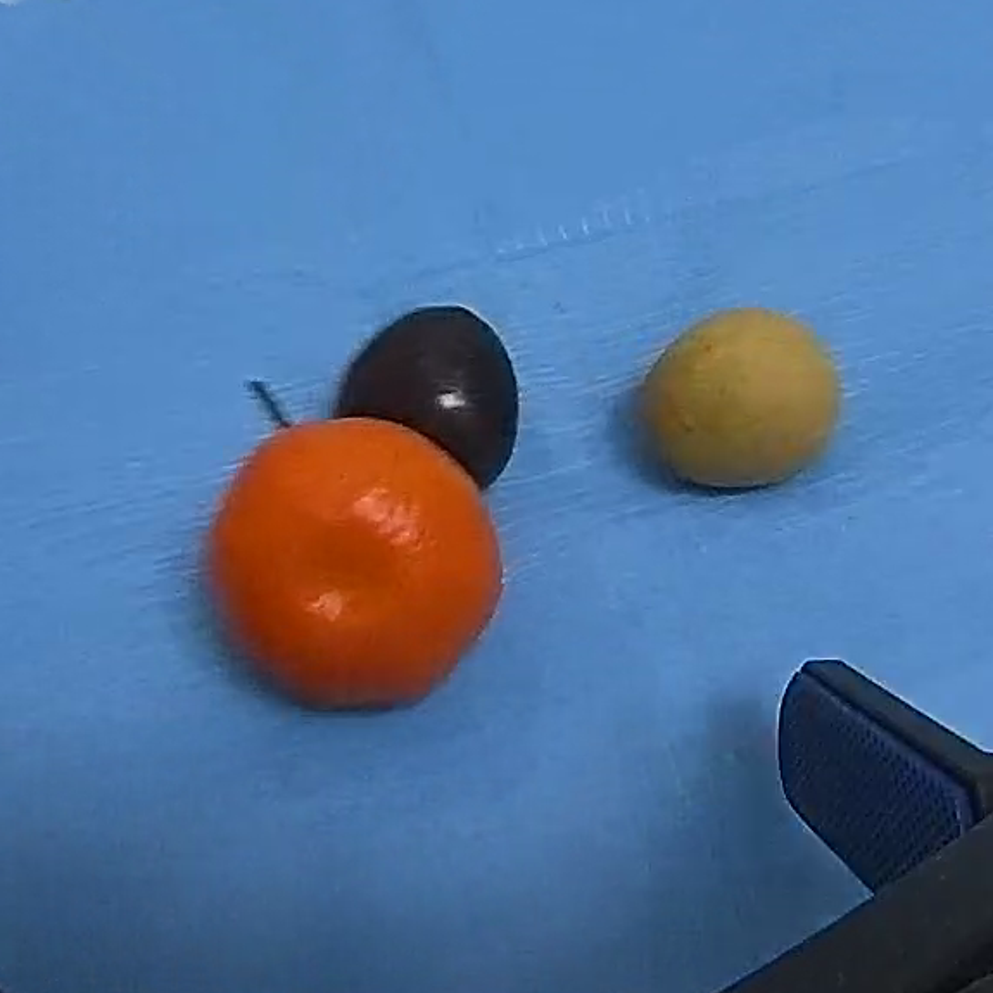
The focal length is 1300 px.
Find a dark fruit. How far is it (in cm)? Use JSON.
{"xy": [437, 375], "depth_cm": 18.4}
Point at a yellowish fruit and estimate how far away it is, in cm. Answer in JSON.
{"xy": [743, 398], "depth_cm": 17.5}
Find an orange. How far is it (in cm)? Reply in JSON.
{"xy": [351, 539], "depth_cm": 15.9}
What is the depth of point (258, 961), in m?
0.15
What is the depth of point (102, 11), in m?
0.28
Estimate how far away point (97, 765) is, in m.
0.17
